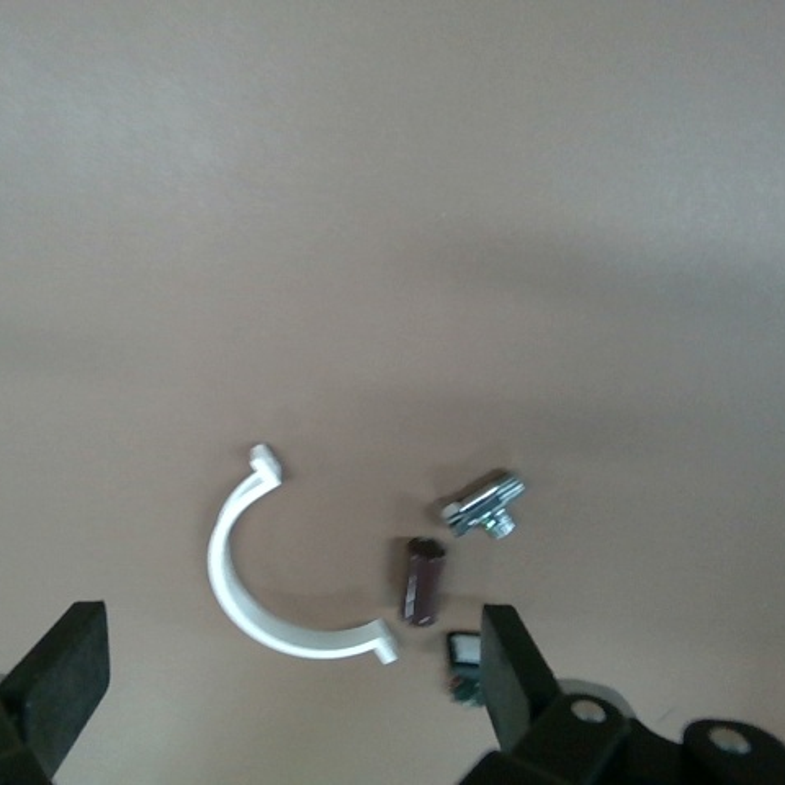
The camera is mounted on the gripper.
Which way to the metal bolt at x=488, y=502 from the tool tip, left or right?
Right.

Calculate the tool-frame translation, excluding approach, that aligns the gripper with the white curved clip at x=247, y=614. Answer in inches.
2.2 inches left / 5.2 inches down.

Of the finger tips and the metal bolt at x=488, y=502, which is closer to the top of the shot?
The metal bolt at x=488, y=502.

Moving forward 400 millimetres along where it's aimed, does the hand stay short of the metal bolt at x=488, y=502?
No.

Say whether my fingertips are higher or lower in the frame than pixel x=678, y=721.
Higher.

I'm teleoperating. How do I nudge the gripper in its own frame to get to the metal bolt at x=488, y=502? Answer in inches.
4.8 inches right / 1.5 inches down / 11.4 inches forward.

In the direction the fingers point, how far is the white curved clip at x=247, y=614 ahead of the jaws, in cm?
~31.5 centimetres.

